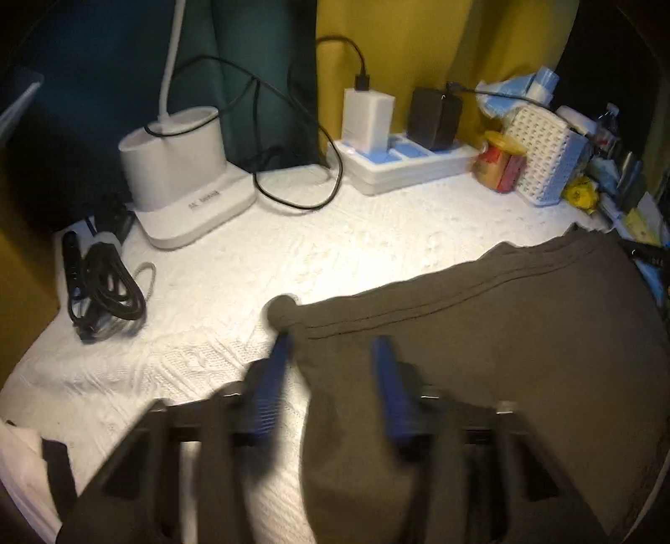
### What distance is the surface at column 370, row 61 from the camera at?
The depth is 0.170m.

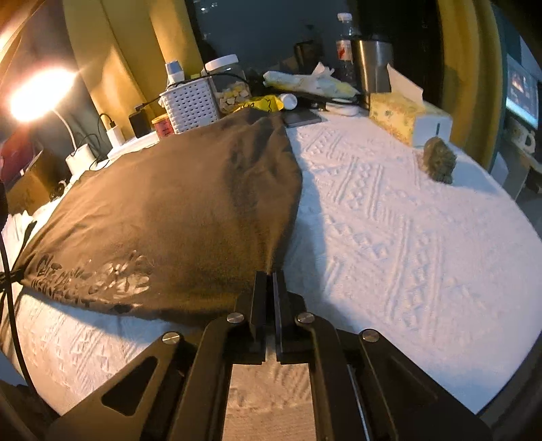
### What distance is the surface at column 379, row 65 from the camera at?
The depth is 0.262m.

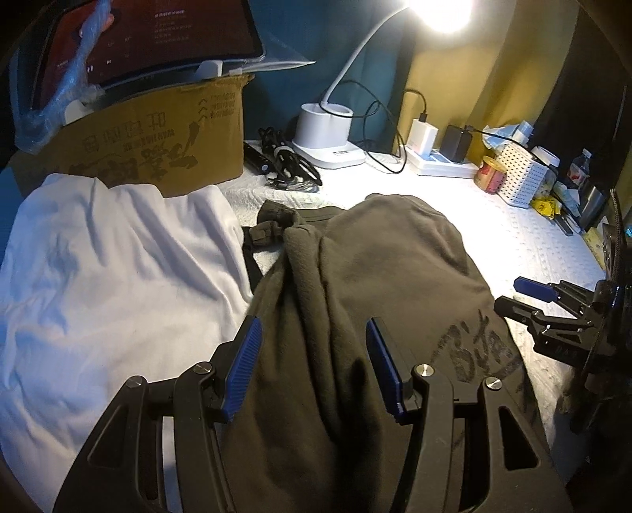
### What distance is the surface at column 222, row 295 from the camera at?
The depth is 0.155m.

